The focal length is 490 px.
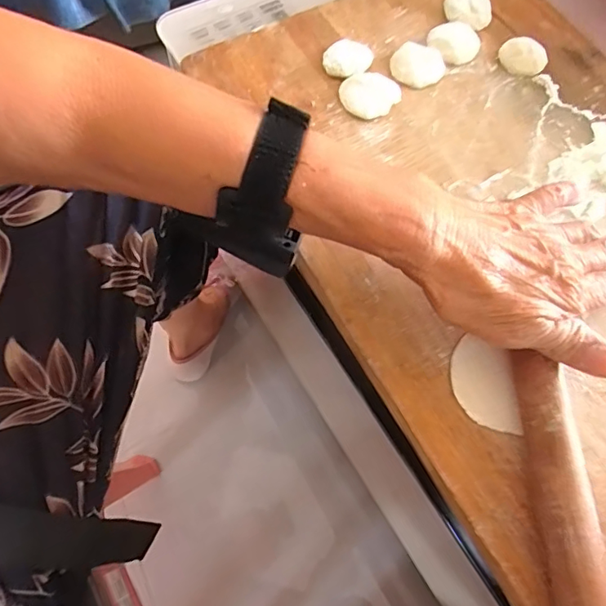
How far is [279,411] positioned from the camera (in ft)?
2.416

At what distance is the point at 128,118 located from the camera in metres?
0.204

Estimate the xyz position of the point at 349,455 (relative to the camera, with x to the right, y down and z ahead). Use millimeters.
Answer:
(68, 221, 707)

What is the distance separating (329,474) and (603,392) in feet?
1.581

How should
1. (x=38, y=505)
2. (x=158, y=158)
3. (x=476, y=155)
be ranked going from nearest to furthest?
(x=158, y=158) → (x=38, y=505) → (x=476, y=155)

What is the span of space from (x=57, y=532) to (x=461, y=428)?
10.24 inches

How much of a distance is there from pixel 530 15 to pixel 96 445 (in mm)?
472

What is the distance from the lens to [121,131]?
0.678ft

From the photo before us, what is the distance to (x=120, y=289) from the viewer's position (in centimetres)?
33.1

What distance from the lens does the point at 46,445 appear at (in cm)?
31.6

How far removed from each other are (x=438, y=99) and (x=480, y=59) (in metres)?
0.055

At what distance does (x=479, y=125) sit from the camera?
1.178 ft

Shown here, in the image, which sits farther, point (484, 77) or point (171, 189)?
point (484, 77)

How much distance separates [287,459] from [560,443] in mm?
520

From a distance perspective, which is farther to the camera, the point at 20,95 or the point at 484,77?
the point at 484,77

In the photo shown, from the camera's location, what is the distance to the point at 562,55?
0.386 meters

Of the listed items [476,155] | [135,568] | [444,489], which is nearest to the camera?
[444,489]

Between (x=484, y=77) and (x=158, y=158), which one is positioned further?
(x=484, y=77)

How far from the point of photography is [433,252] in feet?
0.758

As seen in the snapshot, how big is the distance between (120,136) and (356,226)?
0.363ft

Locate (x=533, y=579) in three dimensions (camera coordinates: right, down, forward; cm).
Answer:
(11.8, 14.1, 24.9)

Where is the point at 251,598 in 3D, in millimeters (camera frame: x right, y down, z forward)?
(-68, 393, 649)

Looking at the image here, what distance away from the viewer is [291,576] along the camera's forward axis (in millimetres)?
661
